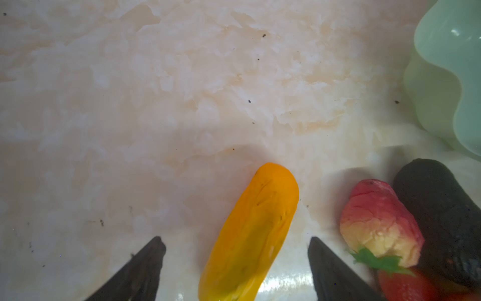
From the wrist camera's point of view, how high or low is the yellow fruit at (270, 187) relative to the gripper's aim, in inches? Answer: 0.2 inches up.
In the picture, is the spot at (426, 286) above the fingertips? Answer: No.
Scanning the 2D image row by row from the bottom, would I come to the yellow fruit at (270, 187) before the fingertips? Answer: No.
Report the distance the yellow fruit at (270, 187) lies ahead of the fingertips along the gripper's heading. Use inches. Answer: About 1.6 inches.
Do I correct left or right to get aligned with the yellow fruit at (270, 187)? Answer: Right.
